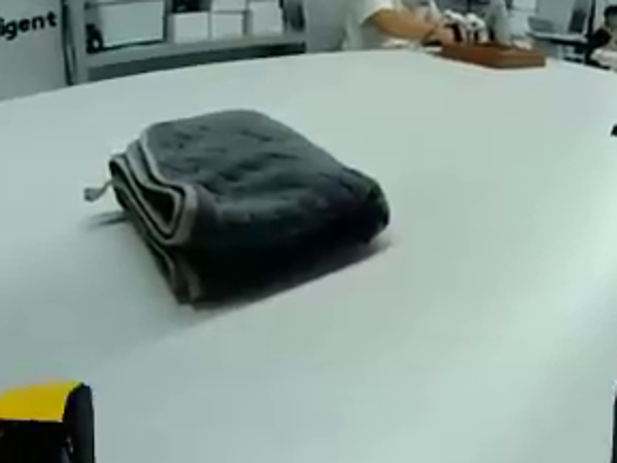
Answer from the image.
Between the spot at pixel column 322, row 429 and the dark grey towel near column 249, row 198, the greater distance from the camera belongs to the dark grey towel near column 249, row 198.
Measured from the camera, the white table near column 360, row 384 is 22.4 cm away.
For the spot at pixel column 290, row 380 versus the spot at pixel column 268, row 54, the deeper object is the spot at pixel column 268, row 54.
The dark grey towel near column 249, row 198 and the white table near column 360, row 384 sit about 13.8 cm from each other.
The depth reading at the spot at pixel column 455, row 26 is 144.2 cm.
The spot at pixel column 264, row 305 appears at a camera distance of 28.3 cm.
